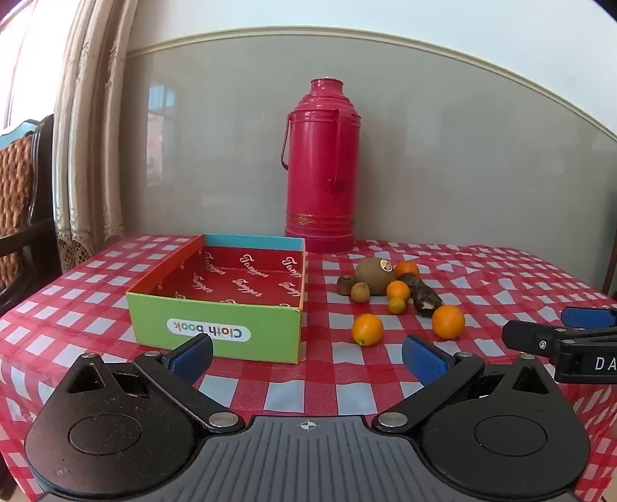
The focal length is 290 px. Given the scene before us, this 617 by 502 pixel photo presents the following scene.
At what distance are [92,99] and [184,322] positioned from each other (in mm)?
689

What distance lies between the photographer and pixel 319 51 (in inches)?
22.26

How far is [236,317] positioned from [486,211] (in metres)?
0.750

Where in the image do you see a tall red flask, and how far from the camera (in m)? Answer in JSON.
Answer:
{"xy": [322, 166], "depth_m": 0.511}

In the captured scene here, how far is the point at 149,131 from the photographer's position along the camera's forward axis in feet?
2.035

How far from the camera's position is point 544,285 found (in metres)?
0.441

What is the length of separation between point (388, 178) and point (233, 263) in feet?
1.436

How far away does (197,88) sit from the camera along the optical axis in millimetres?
590

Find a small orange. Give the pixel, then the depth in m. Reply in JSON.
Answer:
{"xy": [367, 328], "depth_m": 0.272}

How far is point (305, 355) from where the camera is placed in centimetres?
26.2

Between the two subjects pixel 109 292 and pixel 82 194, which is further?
pixel 82 194

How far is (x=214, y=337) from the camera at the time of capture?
0.777 ft

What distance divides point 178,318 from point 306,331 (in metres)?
0.135

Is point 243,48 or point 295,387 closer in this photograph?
point 295,387

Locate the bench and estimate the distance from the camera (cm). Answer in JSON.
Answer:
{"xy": [96, 270], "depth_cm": 41.1}

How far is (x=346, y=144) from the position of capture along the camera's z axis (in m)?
0.473

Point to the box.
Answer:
(216, 332)

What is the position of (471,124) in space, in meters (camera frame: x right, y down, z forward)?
(0.440, -0.383, 0.614)

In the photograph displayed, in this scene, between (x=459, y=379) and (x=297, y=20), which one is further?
(x=297, y=20)

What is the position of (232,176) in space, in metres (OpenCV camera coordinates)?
(-0.184, -0.220, 0.666)

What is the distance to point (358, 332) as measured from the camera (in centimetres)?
27.4
